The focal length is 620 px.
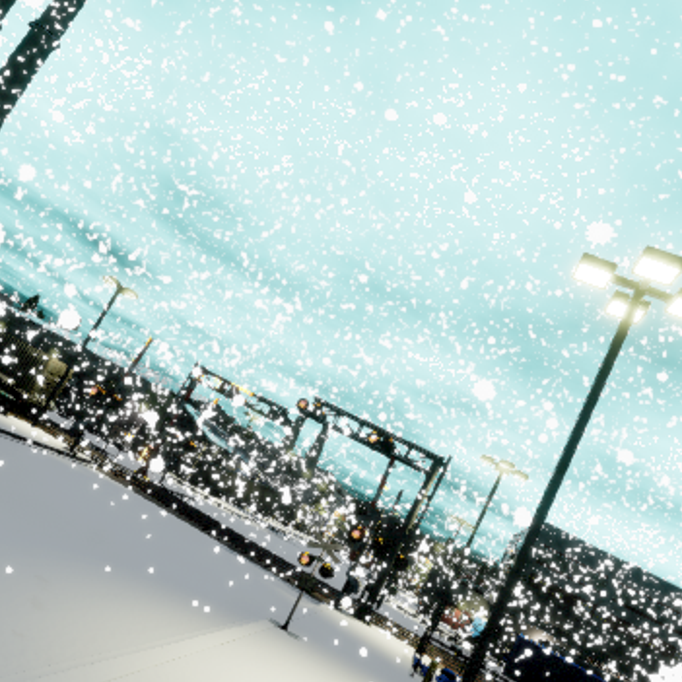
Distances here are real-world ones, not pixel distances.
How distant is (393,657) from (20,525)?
604 inches

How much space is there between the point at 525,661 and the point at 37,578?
23.7 m

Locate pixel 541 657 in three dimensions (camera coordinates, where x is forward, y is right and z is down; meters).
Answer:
(27.43, 8.75, 14.12)

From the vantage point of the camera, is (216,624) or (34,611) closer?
(34,611)

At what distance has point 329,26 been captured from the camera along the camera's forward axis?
9.55 metres

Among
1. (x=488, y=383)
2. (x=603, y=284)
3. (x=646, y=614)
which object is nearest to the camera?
(x=488, y=383)

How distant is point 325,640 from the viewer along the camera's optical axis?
18.8m

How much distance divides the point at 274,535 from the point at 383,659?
4623cm

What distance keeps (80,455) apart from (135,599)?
75.9 ft

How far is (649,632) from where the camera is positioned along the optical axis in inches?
2521

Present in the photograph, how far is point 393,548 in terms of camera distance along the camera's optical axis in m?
29.9

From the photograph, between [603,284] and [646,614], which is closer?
[603,284]

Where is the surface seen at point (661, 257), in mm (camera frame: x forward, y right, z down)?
(11242, 5463, -1389)

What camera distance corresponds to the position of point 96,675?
24.1 feet

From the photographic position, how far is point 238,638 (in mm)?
13090

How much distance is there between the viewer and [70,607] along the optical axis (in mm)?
10178

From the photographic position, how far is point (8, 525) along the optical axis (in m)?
13.0

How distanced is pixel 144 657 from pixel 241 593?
12240mm

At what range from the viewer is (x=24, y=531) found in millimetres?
13226

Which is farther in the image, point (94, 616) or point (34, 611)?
point (94, 616)

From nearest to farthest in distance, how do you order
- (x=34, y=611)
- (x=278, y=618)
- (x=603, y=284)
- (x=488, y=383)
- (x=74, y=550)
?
(x=488, y=383) → (x=34, y=611) → (x=603, y=284) → (x=74, y=550) → (x=278, y=618)

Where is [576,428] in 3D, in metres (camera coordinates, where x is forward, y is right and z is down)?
(11.45, 4.18, 1.62)

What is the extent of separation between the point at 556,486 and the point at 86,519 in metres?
14.0
